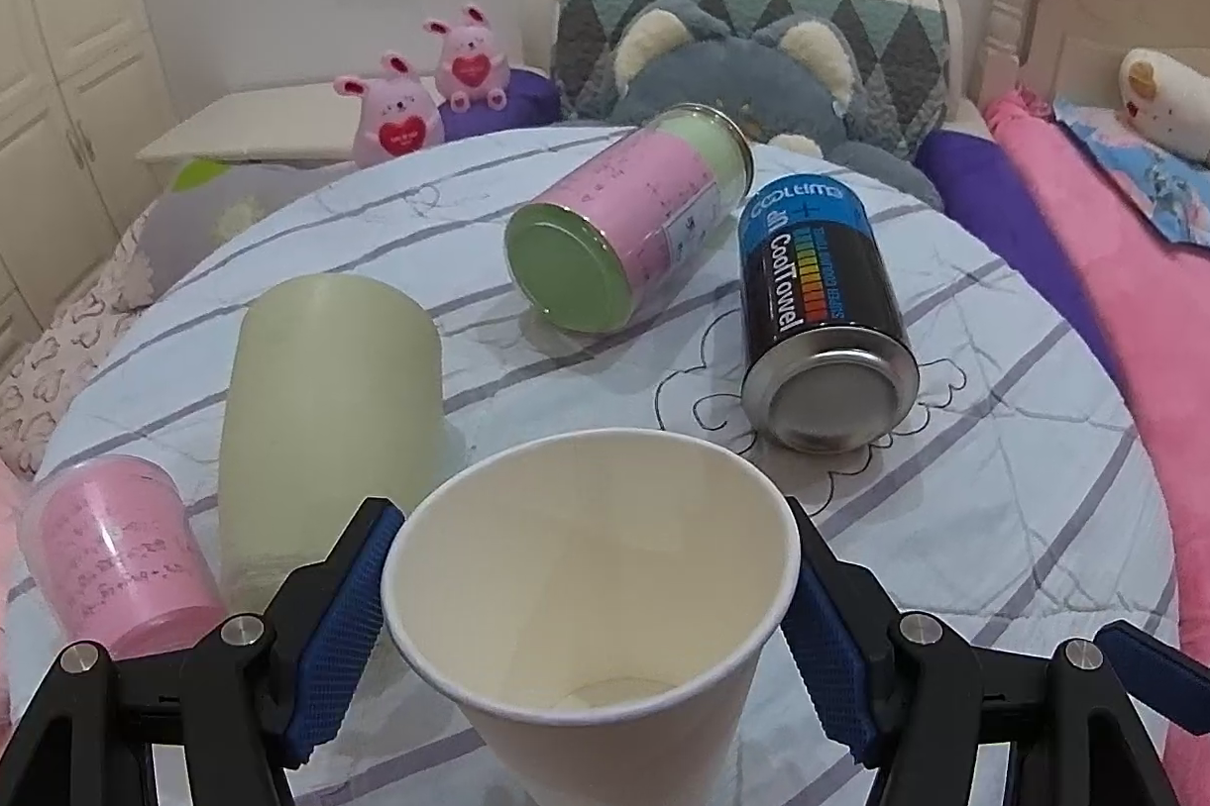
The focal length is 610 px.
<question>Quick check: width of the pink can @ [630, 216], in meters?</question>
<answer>Somewhere near 0.060m.</answer>
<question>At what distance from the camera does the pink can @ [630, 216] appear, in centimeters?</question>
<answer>Estimated at 24.2cm.</answer>
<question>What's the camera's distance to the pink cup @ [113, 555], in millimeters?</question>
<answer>Approximately 134mm.</answer>
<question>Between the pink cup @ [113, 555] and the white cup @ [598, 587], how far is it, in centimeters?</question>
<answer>~14.1cm</answer>
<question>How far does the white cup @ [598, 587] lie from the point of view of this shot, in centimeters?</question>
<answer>Maybe 12.5cm.</answer>
